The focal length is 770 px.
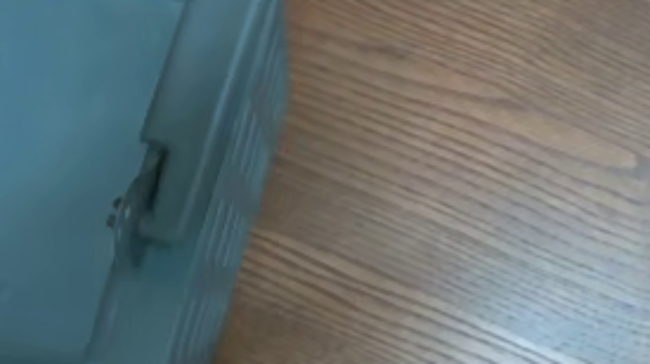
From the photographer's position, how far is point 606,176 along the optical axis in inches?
16.86

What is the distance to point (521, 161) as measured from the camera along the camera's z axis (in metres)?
0.434

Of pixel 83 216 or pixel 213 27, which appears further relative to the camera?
pixel 83 216

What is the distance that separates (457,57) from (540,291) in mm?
142

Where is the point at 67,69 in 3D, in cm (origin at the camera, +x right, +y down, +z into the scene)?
(-13.5, -5.8, 44.3)

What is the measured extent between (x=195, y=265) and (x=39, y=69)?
31.4cm

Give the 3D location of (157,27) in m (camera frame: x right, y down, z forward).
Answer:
(-0.088, -0.081, 0.442)

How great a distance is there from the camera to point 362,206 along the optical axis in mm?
437

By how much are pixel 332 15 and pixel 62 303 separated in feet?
0.709

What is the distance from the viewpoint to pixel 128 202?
161 millimetres

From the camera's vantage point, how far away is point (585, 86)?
0.438 m

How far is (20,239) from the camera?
43.0 centimetres

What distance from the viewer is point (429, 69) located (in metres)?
0.447

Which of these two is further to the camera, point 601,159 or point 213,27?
point 601,159

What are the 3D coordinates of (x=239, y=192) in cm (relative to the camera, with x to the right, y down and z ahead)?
(-3.6, 0.5, 34.4)

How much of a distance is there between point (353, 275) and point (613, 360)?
0.155 meters

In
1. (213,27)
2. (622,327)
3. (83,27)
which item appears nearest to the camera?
(213,27)

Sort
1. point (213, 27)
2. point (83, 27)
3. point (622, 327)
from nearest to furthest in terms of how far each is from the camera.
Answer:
1. point (213, 27)
2. point (622, 327)
3. point (83, 27)

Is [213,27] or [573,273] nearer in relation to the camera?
[213,27]

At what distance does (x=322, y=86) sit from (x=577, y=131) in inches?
5.84

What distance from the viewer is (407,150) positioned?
0.440 meters

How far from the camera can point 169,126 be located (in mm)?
162

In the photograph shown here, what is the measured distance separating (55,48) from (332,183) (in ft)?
0.534
